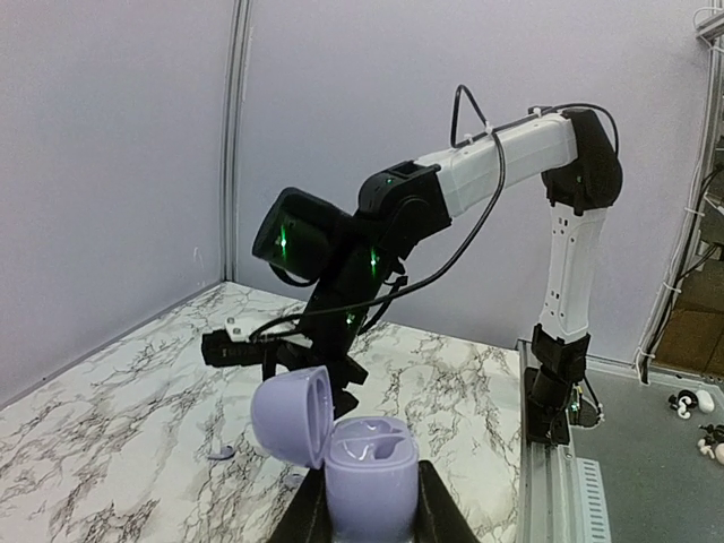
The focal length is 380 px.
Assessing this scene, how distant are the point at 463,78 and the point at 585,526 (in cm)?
74.9

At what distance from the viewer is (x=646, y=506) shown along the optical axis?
357 millimetres

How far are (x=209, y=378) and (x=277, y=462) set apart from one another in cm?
20.3

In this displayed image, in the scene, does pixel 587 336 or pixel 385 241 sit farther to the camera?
pixel 587 336

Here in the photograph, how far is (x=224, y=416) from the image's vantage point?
48.1cm

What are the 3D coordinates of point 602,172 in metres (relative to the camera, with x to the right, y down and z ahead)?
(0.256, -0.117, 0.355)

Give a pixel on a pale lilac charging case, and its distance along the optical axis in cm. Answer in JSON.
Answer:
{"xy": [368, 475], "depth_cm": 6.9}

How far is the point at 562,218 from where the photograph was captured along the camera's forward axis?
42.5 centimetres

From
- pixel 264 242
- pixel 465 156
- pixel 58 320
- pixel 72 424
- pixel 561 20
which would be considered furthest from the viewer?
pixel 561 20

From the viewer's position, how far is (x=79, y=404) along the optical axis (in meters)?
0.434

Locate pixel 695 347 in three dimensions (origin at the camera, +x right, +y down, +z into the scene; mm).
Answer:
(2357, 497, 2032)

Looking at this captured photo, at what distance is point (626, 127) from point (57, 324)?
3.543 feet

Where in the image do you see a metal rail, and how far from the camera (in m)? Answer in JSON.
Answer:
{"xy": [560, 487], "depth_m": 0.406}

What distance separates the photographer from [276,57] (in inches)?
29.43

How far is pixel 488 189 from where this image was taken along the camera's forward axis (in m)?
0.349

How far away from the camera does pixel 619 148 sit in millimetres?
585

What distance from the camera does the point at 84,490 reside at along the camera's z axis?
12.23 inches

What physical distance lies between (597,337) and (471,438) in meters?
0.422
